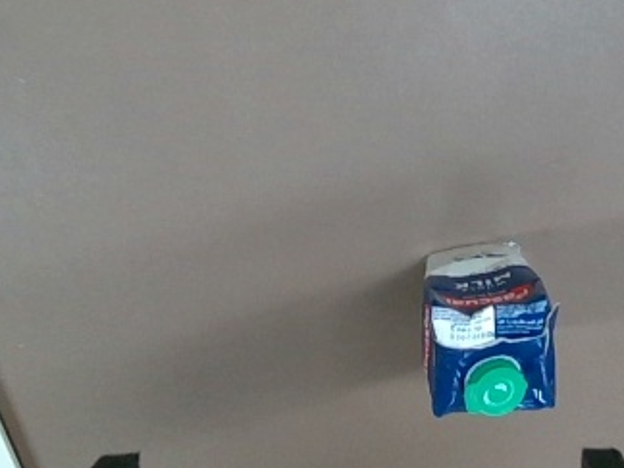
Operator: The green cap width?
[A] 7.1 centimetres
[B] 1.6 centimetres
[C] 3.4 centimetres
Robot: [C]
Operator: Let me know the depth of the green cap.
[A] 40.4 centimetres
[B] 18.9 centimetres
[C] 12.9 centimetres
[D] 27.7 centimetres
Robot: [A]
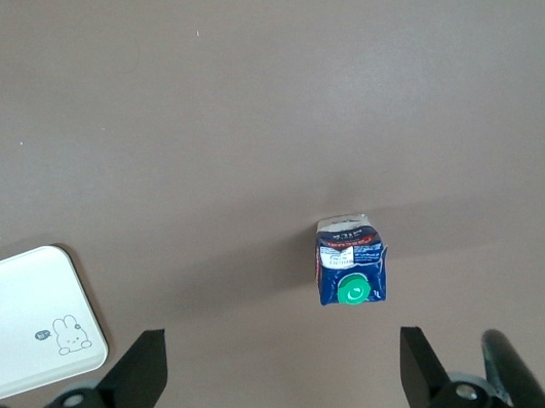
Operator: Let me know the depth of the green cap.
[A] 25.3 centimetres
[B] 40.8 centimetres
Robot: [B]
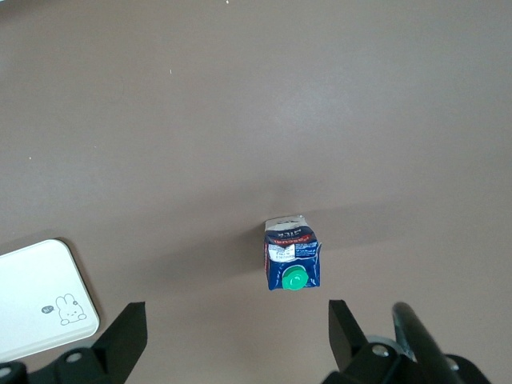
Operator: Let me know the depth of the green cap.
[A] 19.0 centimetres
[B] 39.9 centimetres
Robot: [B]
